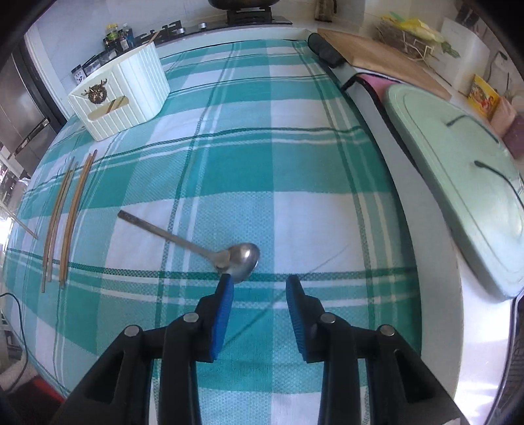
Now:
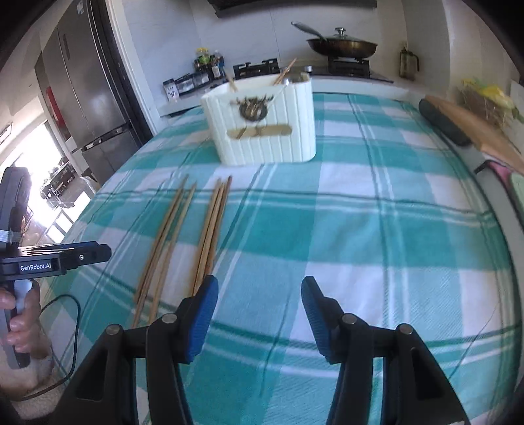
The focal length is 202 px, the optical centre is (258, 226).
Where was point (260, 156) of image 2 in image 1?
[115, 127]
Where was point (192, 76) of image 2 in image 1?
[99, 56]
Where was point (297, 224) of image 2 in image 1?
[122, 177]
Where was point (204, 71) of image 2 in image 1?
[112, 48]
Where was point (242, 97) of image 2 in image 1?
[87, 88]
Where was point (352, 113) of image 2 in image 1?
[225, 60]
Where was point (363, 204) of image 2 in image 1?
[178, 145]
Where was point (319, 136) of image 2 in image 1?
[175, 92]
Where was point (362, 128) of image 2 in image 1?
[224, 72]
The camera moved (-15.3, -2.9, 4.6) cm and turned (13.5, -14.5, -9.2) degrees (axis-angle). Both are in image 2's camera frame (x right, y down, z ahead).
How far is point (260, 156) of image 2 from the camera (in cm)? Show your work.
Same point in image 1: (115, 127)
Lens distortion: too large to triangulate
Estimated depth ~ 29.8 cm
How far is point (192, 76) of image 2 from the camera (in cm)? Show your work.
Same point in image 1: (99, 56)
Lens distortion: too large to triangulate
Estimated depth ~ 75.9 cm
